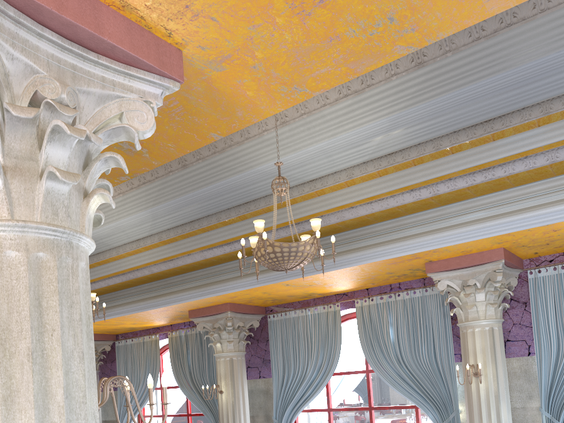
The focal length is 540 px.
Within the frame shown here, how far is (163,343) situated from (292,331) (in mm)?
4029

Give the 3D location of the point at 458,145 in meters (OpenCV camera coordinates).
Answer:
(1.89, -0.68, 6.10)

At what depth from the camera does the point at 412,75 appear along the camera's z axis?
5911 mm

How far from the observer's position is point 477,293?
23.6 feet

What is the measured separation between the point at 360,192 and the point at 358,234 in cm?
100

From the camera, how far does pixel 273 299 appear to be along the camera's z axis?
377 inches

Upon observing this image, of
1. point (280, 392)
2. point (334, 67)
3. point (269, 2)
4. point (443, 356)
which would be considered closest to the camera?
point (269, 2)

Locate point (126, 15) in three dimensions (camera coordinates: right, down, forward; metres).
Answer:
(-0.64, -0.77, 2.50)

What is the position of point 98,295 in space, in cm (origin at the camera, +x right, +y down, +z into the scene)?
(-377, 169, 1101)

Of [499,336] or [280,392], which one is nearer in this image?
[499,336]

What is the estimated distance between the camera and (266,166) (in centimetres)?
716

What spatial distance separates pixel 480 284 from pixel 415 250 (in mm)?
1138

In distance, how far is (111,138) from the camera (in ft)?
8.46

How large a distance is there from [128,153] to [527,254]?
5824mm

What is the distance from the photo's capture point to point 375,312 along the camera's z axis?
888 centimetres

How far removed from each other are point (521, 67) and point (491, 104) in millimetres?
500

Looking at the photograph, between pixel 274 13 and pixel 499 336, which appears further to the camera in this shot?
pixel 499 336

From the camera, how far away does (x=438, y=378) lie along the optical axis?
26.1 feet

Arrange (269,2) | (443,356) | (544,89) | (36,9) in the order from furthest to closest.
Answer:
(443,356), (544,89), (269,2), (36,9)

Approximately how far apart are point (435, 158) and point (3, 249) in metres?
5.13

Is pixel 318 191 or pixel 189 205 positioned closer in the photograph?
pixel 318 191

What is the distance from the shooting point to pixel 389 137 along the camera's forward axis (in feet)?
21.3

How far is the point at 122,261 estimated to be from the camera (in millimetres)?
9503
